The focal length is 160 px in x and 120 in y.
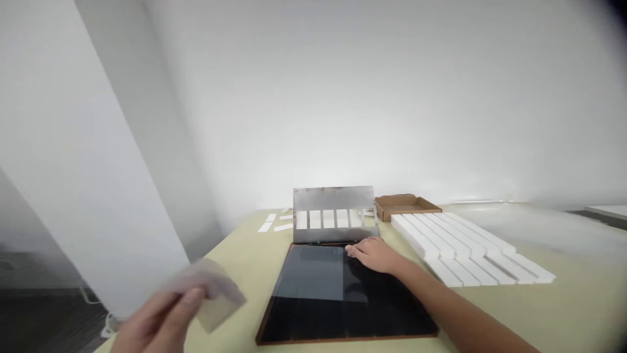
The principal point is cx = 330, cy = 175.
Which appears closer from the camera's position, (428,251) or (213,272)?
(213,272)

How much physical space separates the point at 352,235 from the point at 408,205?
466mm

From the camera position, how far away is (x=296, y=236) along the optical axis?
51.6cm

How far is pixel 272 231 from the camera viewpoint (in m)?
0.624

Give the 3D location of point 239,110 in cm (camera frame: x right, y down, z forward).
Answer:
(-47.2, -45.1, 80.6)

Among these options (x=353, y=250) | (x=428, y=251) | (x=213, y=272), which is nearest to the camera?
(x=213, y=272)

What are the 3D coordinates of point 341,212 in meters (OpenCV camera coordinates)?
(0.039, 0.169, 0.535)

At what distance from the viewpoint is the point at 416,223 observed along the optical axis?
0.570 metres

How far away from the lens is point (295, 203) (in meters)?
0.546

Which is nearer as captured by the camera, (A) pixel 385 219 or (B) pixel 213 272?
(B) pixel 213 272

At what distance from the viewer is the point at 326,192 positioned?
0.548 meters

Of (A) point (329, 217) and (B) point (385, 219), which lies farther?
(B) point (385, 219)

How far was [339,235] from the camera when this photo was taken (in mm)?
515

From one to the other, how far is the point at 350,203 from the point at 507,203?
89.7 centimetres

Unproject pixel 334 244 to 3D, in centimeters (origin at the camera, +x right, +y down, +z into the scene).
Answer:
(1.3, 29.5, 50.3)

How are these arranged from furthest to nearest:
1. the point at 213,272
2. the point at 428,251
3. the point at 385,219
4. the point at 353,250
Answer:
the point at 385,219, the point at 428,251, the point at 353,250, the point at 213,272

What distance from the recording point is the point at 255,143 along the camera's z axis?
0.882m

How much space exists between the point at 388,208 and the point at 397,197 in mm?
84

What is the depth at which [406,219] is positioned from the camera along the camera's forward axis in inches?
23.65

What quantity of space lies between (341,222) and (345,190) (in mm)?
141

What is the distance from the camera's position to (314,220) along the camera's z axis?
1.735ft

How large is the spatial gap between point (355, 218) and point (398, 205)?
382 mm

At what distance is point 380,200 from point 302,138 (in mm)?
766
